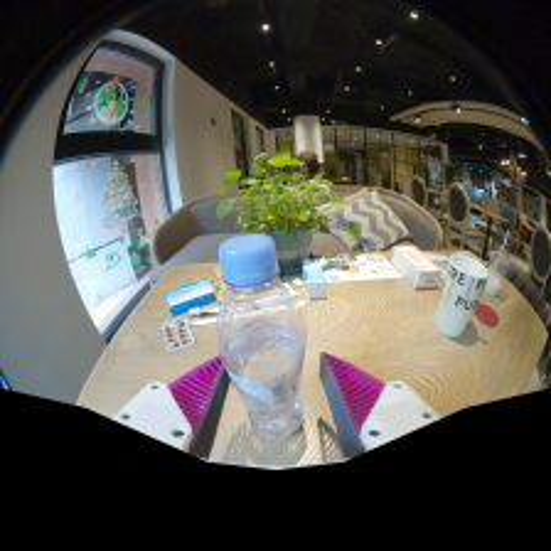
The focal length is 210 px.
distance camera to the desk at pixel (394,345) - 11.7 in
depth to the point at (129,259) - 44.2 in
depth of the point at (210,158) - 86.4 in
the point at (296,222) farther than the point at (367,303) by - 2.6 in
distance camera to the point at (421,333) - 12.0 in
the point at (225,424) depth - 8.2 in
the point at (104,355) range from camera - 11.5 in
